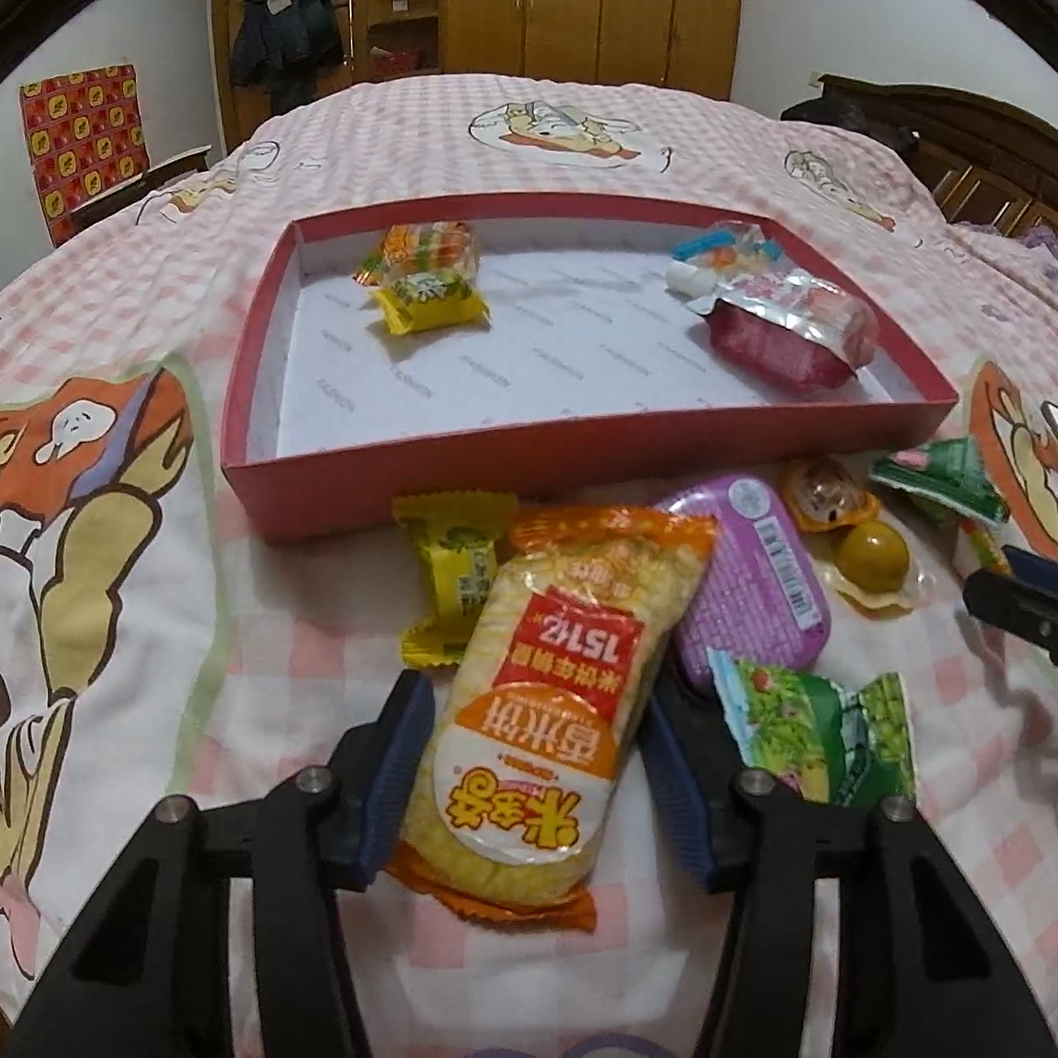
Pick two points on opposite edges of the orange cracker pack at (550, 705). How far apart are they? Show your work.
True span ≈ 3.8 cm
Opposite edges: (457, 676), (634, 731)
Span in the image = √((634 - 457)² + (731 - 676)²) = 185 px
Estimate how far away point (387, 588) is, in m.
0.131
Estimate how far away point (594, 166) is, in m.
0.425
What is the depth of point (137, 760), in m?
0.094
